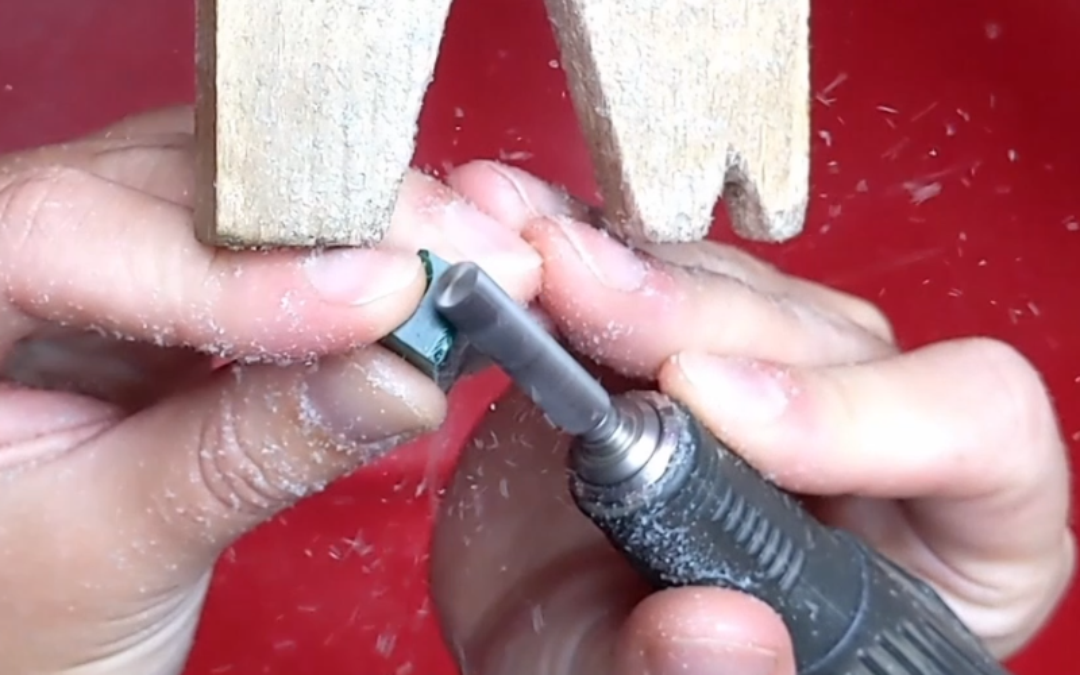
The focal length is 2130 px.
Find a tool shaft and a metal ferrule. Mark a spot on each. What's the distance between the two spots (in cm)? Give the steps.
Tool shaft: at (521, 348), depth ≈ 27.1 cm
Metal ferrule: at (628, 446), depth ≈ 29.1 cm
Gap in the image plane ≈ 2.0 cm
Depth gap = 29.1 − 27.1 = 2.0 cm
Total distance = √(gap in the image plane² + depth gap²) = √(2.0² + 2.0²) = 2.8 cm
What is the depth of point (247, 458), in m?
0.312
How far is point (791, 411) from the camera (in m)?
0.323
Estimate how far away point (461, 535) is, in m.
0.408
